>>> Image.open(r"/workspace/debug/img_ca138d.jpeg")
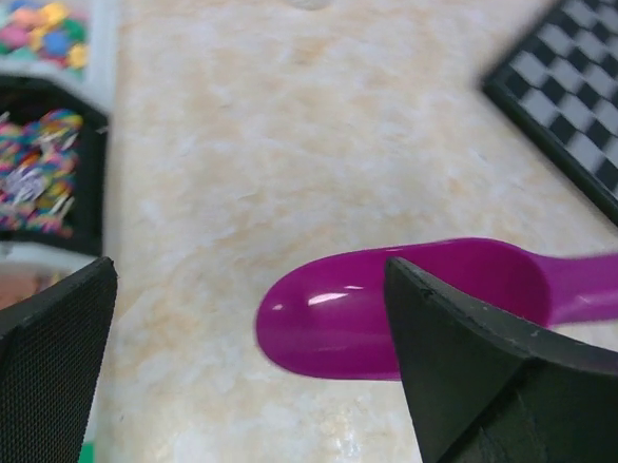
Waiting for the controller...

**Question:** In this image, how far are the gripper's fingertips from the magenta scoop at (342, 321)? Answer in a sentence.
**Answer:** The gap between the jaw tips and the magenta scoop at (342, 321) is about 7.0 cm.

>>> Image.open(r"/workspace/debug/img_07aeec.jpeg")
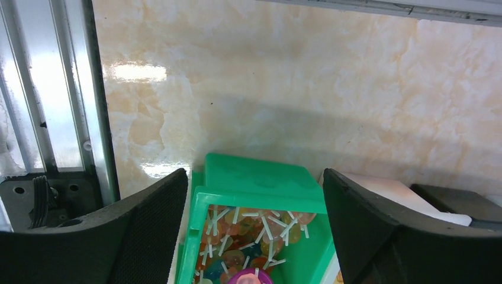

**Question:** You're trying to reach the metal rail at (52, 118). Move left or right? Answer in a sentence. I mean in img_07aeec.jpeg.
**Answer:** To grasp the metal rail at (52, 118), the jaws have to slide left.

